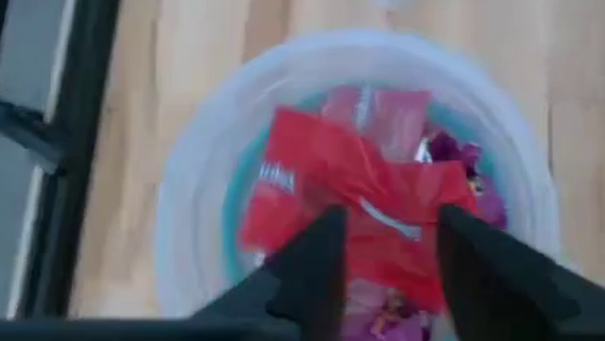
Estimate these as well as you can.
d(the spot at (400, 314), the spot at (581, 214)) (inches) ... 5
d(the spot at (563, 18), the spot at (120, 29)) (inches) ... 12
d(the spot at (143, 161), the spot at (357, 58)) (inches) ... 8
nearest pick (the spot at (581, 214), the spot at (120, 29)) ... spot at (581, 214)
